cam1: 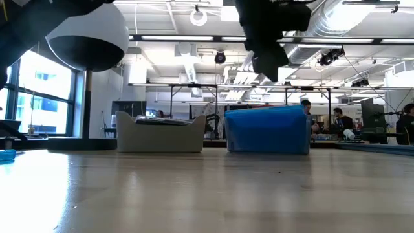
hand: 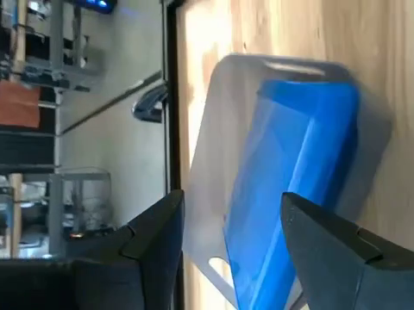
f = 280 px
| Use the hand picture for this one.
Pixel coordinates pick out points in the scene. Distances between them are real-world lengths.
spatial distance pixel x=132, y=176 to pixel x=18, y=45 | 1.82m |
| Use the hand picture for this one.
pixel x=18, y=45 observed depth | 2.87m |
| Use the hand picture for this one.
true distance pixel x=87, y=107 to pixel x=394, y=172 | 3.98m |
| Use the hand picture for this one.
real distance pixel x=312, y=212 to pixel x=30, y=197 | 3.46m |
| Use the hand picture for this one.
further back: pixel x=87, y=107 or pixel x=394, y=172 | pixel x=87, y=107 |
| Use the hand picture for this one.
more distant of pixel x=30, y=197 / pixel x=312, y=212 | pixel x=30, y=197 |
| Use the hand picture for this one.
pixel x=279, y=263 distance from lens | 0.18m |
